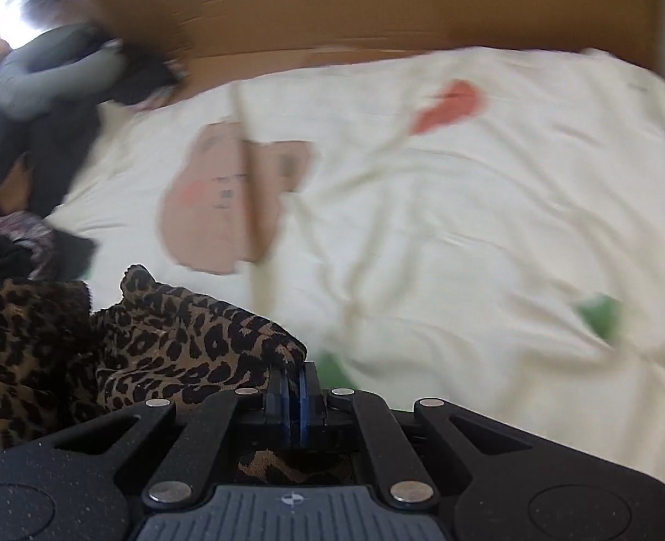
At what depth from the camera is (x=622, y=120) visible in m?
0.263

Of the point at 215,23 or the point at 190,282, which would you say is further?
the point at 215,23

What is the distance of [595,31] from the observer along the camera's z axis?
0.285 metres

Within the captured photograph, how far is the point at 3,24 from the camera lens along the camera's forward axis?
52.7 centimetres

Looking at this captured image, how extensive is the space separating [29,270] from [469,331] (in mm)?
547

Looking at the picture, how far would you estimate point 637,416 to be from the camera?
0.573 ft

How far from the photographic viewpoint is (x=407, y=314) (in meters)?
0.274

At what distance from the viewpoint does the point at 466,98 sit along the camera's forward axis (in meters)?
0.351

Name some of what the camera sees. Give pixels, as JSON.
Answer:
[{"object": "garment", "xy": [167, 343]}]

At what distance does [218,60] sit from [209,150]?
0.959 ft

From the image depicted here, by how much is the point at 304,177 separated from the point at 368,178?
0.064 meters

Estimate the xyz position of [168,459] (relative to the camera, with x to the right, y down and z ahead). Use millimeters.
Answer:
(-28, 33, 63)

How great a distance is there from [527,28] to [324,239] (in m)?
0.302

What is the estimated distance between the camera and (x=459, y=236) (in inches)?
11.41

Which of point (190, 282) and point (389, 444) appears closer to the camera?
point (389, 444)

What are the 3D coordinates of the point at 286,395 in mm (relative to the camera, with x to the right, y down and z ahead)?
(-12, 33, 105)

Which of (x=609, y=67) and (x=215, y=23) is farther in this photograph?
(x=215, y=23)

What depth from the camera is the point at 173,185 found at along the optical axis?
0.452 meters
